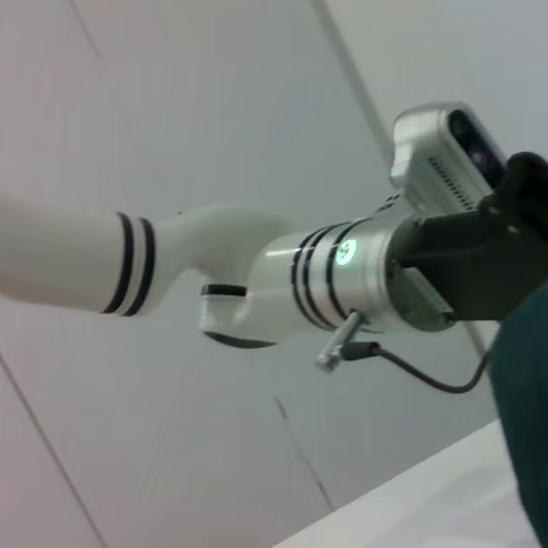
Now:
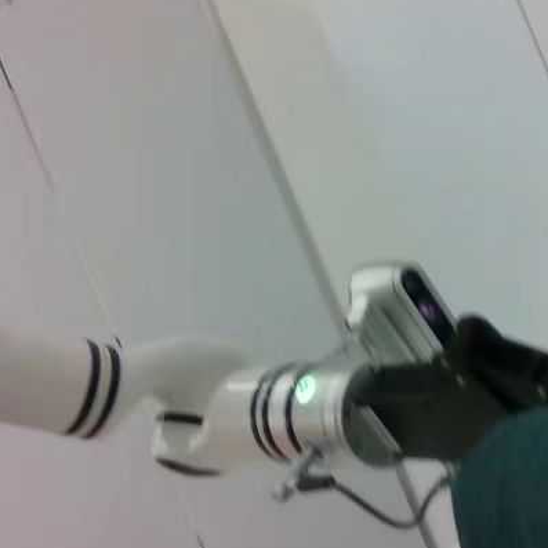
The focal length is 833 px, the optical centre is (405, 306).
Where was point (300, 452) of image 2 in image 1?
[345, 318]
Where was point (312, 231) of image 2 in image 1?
[365, 85]
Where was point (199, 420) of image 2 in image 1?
[242, 291]
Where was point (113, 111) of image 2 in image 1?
out of view
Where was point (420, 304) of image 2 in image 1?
[471, 150]
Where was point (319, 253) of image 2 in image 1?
[374, 109]
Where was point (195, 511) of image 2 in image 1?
[272, 377]
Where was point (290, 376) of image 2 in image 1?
[331, 238]
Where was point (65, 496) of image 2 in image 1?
[147, 368]
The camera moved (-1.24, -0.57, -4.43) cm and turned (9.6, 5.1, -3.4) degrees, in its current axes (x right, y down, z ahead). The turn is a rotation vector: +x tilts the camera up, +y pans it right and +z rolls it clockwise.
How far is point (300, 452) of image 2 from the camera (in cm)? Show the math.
Match in image 1: (345, 318)
Lens distortion: small
Without the rotation = (345, 318) rotated by (-9.6, -5.1, 3.4) degrees = (263, 454)
Parallax in x = 263 - 300 = -37 px
Pixels from centre = 263 - 405 = -142 px
Depth = (focal length · move right - pixels from centre · move ahead) / parallax = (833 · (-1.24) - (-142) · (-4.43)) / (-37) = (-1032.92 - 629.06) / (-37) = -1661.98 / (-37) = 44.9 cm
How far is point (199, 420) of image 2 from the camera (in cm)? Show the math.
Match in image 1: (242, 291)
Lens distortion: small
Without the rotation = (242, 291) rotated by (-9.6, -5.1, 3.4) degrees = (158, 420)
Parallax in x = 158 - 199 = -41 px
Pixels from centre = 158 - 405 = -247 px
Depth = (focal length · move right - pixels from centre · move ahead) / parallax = (833 · (-1.24) - (-247) · (-4.43)) / (-41) = (-1032.92 - 1094.21) / (-41) = -2127.13 / (-41) = 51.9 cm
